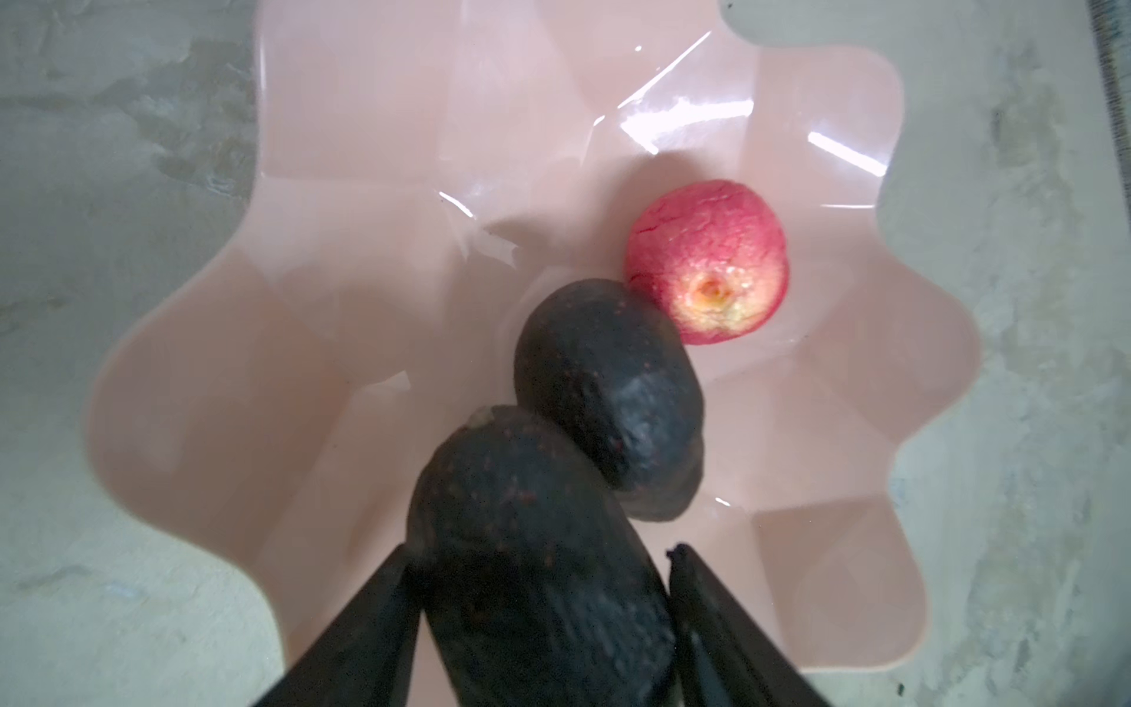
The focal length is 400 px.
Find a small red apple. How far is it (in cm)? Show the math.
Location: (704, 261)
Opposite edges: (654, 202), (769, 317)
Size in the image = √((769 - 654)² + (317 - 202)²) = 163 px
Real size ≈ 5.6 cm
Distance = focal length · real size / size in the image = 400 · 5.6 / 163 = 13.7 cm
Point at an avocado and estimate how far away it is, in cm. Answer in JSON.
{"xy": [539, 585], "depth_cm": 6.9}
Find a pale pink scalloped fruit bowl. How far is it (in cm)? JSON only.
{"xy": [477, 134], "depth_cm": 13.6}
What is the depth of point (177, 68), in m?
0.134
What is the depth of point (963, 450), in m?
0.244
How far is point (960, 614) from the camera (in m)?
0.240
